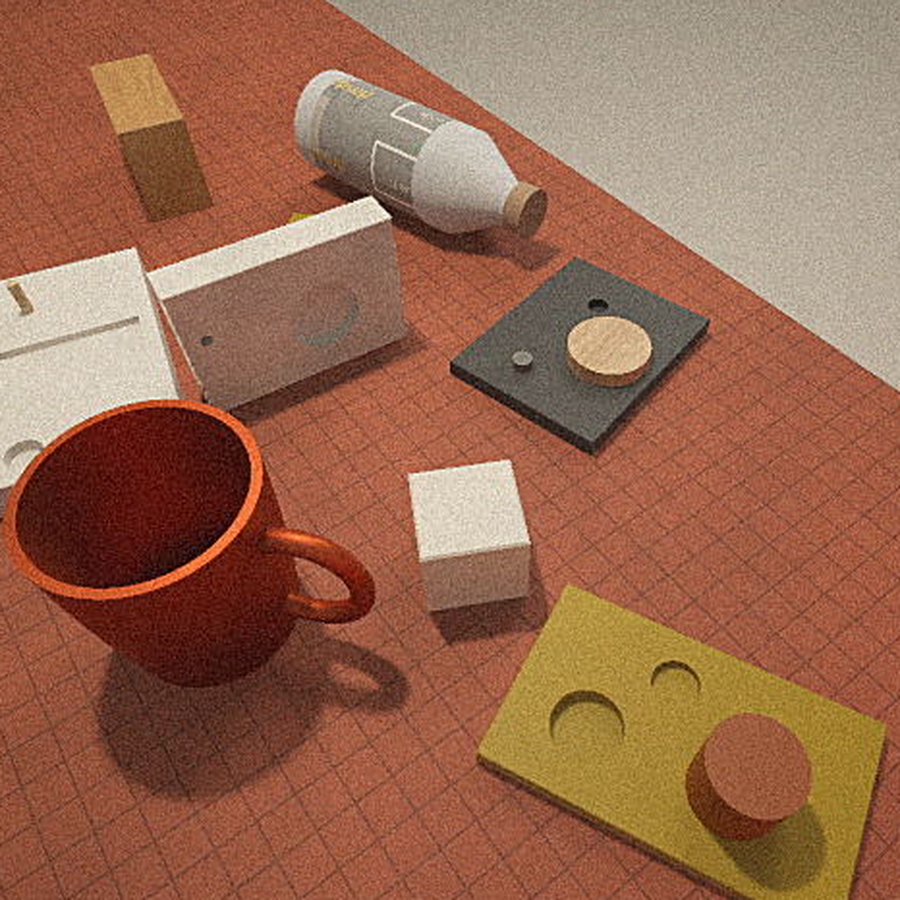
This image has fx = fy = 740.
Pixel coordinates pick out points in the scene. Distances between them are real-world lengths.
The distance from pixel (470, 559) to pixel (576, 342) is 6.4 inches.
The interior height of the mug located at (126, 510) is 3.3 inches.
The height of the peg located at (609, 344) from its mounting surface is 0.4 inches.
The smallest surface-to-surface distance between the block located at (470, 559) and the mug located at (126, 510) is 0.8 inches.
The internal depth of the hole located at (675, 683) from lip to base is 0.2 inches.
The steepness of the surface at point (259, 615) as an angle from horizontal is 85 deg.
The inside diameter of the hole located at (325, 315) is 1.5 inches.
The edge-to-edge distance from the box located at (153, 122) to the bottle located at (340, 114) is 2.6 inches.
